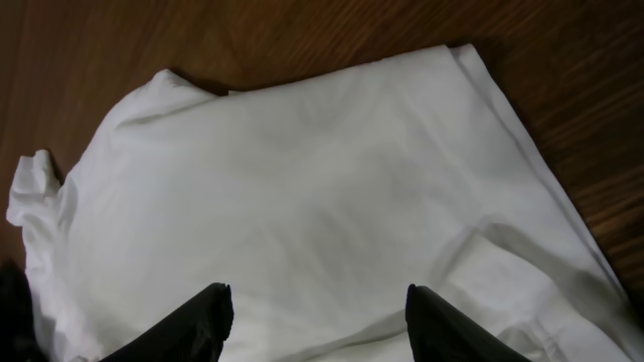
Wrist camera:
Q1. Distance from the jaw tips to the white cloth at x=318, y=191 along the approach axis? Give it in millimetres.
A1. 96mm.

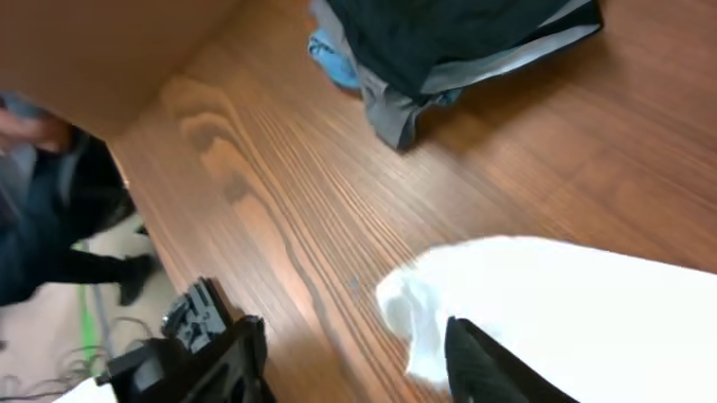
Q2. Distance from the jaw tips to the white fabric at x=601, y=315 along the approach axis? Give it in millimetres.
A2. 185mm.

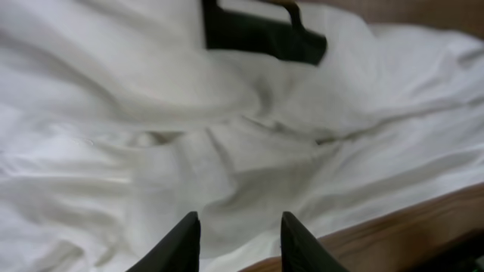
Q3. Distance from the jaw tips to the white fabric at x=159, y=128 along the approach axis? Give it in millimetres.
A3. 69mm.

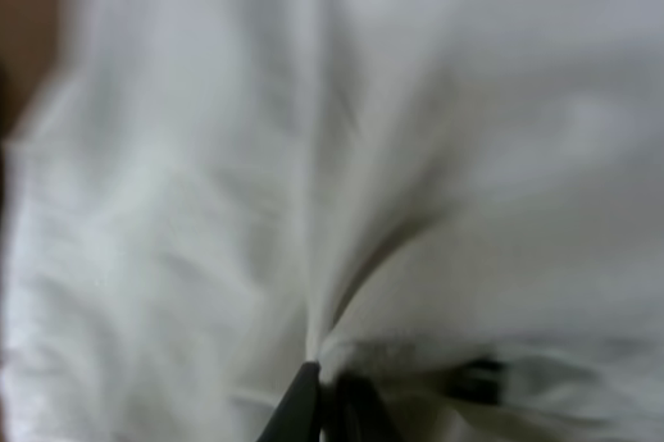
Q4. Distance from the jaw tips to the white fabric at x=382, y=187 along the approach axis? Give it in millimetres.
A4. 81mm.

